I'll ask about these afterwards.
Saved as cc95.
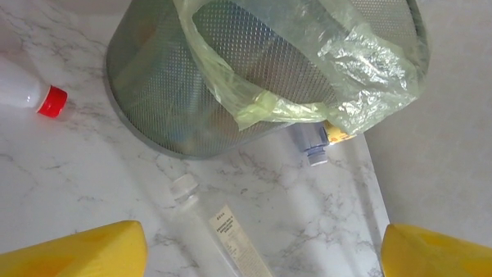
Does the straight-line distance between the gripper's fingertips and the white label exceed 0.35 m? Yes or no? No.
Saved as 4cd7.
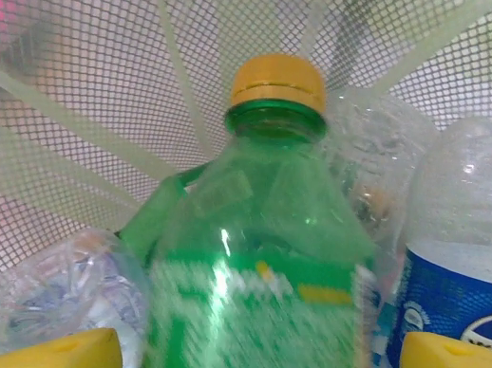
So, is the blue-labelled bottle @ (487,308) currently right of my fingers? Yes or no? Yes.
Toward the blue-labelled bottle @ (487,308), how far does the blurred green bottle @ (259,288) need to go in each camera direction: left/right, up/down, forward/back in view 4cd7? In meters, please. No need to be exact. Right by 0.07 m, down by 0.01 m, forward by 0.03 m.
